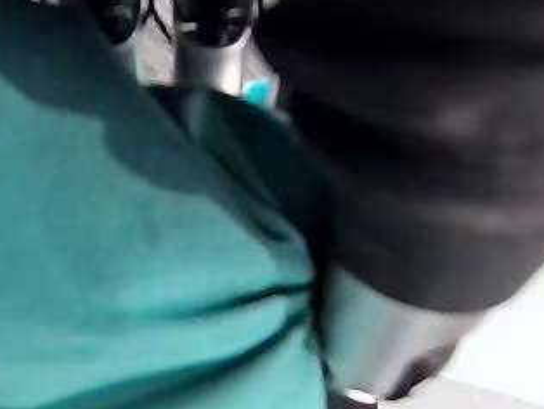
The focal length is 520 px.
Prompt: What distance separates pixel (75, 203) from the camera (cm)? Answer in JSON.
Response: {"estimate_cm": 6.6}

Prompt: Is pixel (33, 189) less than 3 centimeters from the camera? Answer in JSON.
Response: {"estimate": false}

Prompt: Compare the depth of pixel (217, 32) and pixel (116, 250). Which is farther? Answer in JSON.
Response: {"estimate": "pixel (217, 32)"}

Prompt: Under 2.7 centimeters from the camera, pixel (115, 182)? Answer in JSON.
Response: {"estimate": false}

Prompt: Find the real distance, not the image one, between pixel (115, 182) and pixel (217, 32). Give it in cm. Answer in JSON.
Response: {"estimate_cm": 5.4}

Prompt: the depth at pixel (217, 181) (cm)? Answer in JSON.
Response: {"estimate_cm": 7.2}

